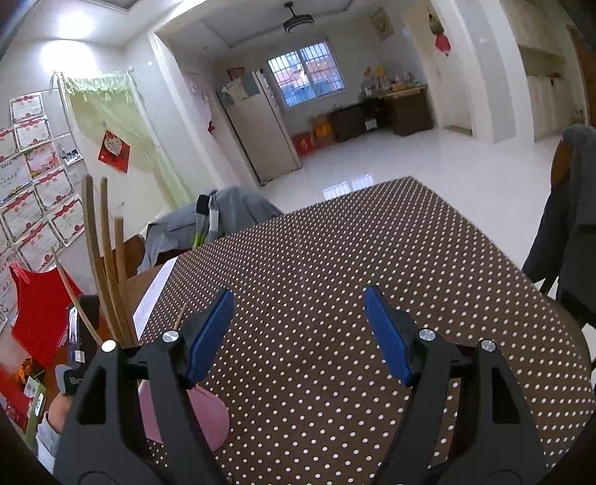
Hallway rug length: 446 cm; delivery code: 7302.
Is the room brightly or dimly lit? Brightly lit.
Next, the distance between the pink cup at (209, 414) and the surface at (291, 59). A rough figure will do. 480 centimeters
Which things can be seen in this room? There is a table with a dotted cover, a pink container, wooden sticks, chairs with clothes on them, a refrigerator, a window and papers on the wall.
What's the camera's distance to the surface at (361, 257)? A rough figure will do. 30 centimeters
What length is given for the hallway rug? The hallway rug is given as 446 cm long.
Need depth of the surface at (393, 414) from the camera. A rough figure will do. 13 centimeters
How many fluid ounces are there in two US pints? 32 US fluid ounces.
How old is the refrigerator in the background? The photo can't show that.
distance from camera to the pink cup at (209, 414)? A rough figure will do. 14 centimeters
